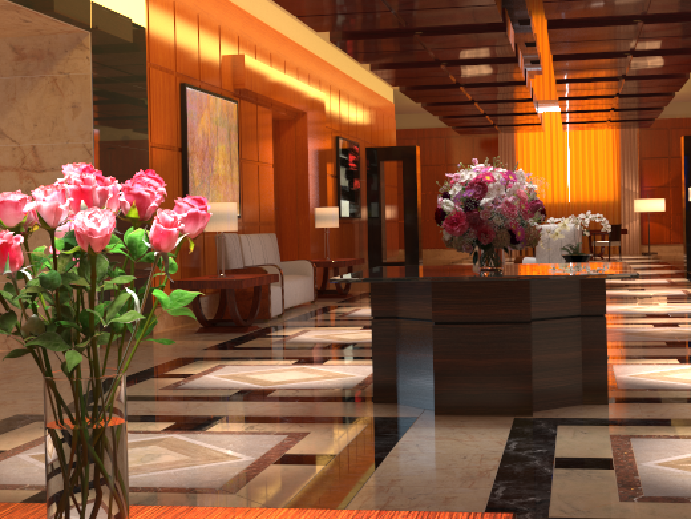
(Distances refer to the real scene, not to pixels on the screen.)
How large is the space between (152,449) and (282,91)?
1127 cm

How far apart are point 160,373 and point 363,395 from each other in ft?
6.47

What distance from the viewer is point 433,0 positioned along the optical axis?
11930 millimetres

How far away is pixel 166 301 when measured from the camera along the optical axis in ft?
5.68

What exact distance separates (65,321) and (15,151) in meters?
9.07

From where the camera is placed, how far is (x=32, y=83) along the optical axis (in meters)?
10.3

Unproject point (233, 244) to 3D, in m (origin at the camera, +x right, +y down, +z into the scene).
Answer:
(-1.22, -0.17, 12.82)

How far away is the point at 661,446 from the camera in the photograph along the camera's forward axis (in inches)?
209

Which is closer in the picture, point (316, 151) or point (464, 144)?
point (316, 151)

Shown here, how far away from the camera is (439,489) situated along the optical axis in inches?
180

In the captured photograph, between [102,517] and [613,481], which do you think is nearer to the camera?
[102,517]

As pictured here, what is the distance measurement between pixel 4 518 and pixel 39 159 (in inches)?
337

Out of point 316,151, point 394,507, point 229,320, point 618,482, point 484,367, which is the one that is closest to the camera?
point 394,507

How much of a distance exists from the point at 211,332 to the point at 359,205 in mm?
11231

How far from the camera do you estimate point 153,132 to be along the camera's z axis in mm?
11746

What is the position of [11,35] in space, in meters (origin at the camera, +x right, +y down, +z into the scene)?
(-2.89, -1.94, 10.17)

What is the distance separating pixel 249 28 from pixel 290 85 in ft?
5.30

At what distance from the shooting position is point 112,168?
34.6 ft

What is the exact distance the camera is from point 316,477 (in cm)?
484

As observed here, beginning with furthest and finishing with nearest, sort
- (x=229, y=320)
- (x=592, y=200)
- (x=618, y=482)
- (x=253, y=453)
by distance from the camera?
1. (x=592, y=200)
2. (x=229, y=320)
3. (x=253, y=453)
4. (x=618, y=482)

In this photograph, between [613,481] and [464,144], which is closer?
[613,481]

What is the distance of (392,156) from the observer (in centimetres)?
2250

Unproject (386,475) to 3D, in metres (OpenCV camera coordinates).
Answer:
(0.17, 0.88, 4.84)
